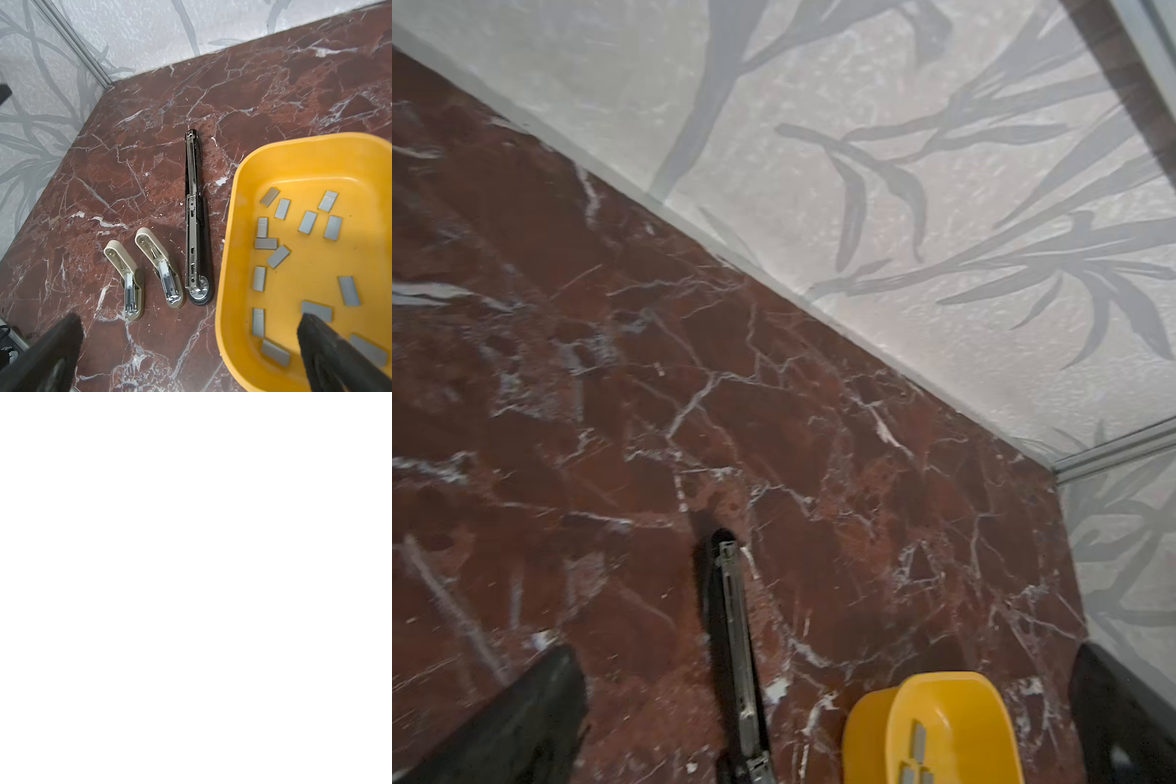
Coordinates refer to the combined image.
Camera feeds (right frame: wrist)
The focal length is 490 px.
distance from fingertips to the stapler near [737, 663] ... 11.1 inches.
